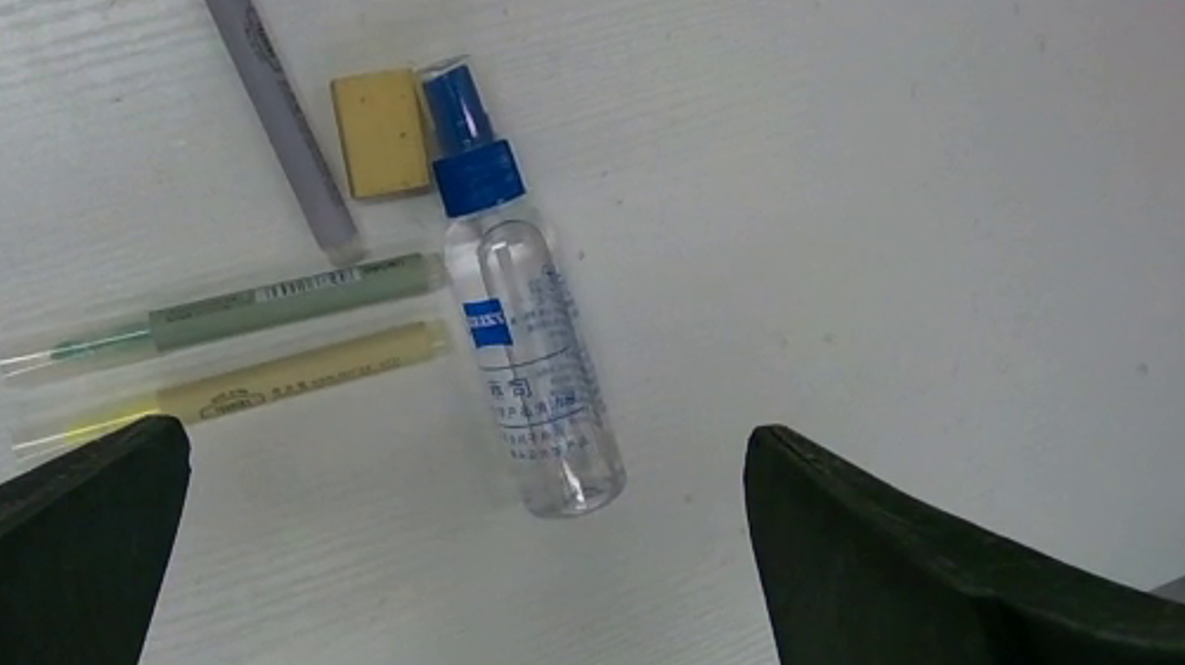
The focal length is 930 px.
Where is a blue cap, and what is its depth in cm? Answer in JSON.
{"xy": [474, 166], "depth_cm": 24.6}
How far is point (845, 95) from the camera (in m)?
0.30
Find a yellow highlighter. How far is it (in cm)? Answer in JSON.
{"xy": [322, 367], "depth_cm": 25.9}
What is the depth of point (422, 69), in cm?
26.0
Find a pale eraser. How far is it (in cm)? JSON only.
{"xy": [379, 119], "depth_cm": 24.8}
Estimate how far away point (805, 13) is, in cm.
29.0
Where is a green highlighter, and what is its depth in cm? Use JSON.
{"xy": [138, 337], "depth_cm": 24.8}
